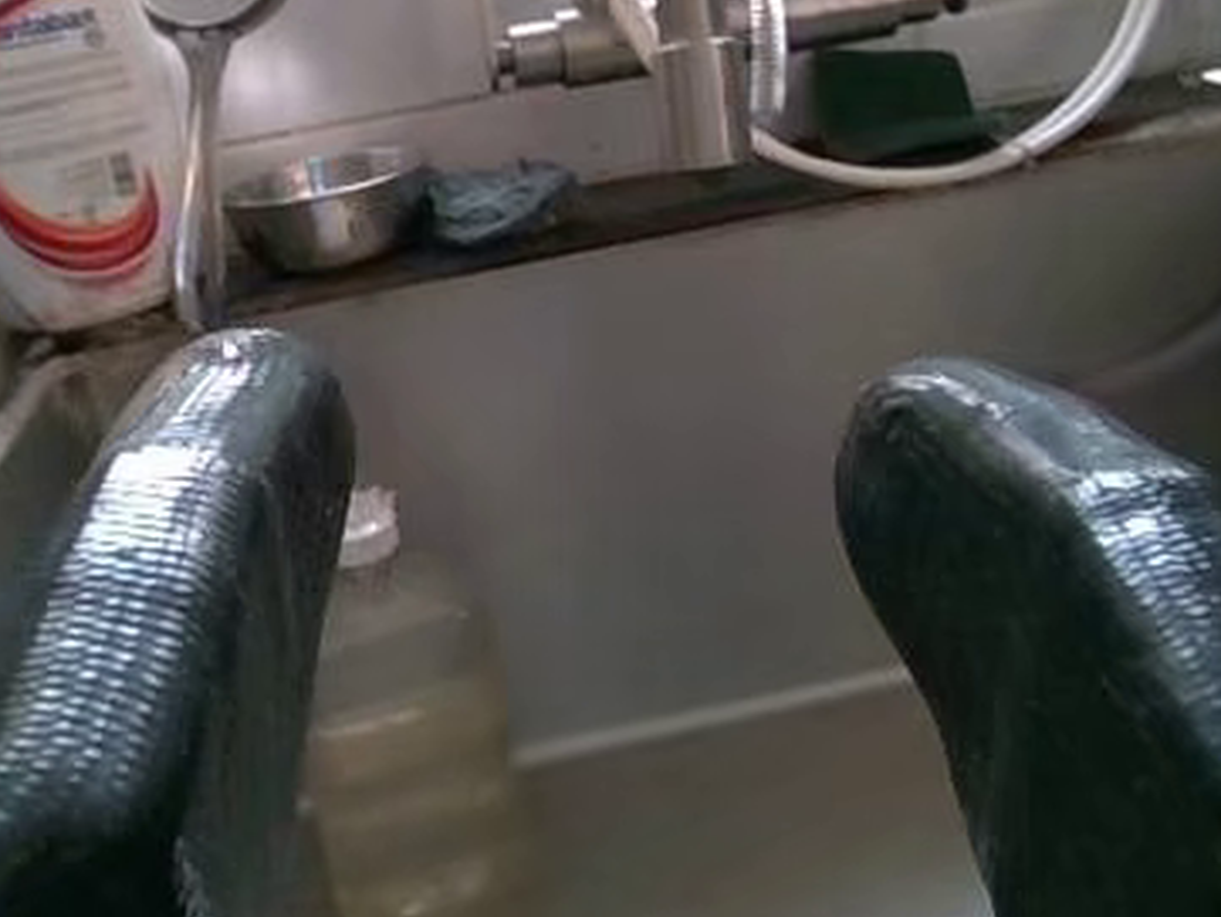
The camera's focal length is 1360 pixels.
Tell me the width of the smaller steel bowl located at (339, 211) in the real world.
2.9 inches

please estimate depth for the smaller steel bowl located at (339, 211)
20.1 inches

